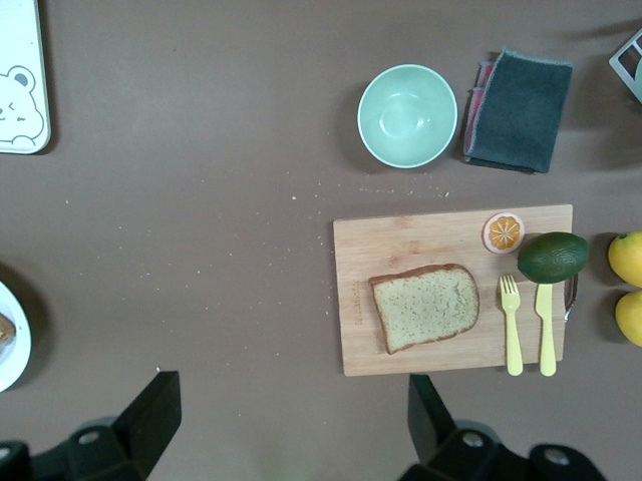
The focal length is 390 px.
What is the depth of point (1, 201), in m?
0.547
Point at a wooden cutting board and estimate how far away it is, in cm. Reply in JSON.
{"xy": [377, 246], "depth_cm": 54.4}
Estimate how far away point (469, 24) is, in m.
0.495
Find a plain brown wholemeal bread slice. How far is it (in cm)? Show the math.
Location: (428, 303)
Edge pixels: (380, 316), (478, 291)
Apparent size = √((478 - 380)² + (316 - 291)²) = 101 px
Real size ≈ 14.1 cm
Depth = focal length × real size / apparent size = 390 × 14.1 / 101 = 54.4 cm
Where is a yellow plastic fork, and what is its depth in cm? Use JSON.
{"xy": [512, 301], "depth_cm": 54.7}
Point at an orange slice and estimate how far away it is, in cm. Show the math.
Location: (505, 230)
Edge pixels: (483, 232), (525, 232)
Apparent size = 525 - 483 = 42 px
Real size ≈ 5.8 cm
Depth = focal length × real size / apparent size = 390 × 5.8 / 42 = 53.9 cm
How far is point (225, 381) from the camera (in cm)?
60.3
